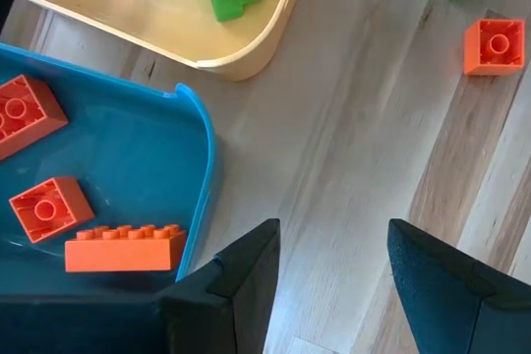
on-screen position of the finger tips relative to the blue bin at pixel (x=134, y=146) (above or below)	below
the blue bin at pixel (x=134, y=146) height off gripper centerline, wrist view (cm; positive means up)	+0.1
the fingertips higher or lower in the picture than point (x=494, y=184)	lower
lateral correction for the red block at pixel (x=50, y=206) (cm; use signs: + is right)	-18.1
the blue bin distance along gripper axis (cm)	12.3
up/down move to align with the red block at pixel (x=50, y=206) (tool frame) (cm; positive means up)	-3.2
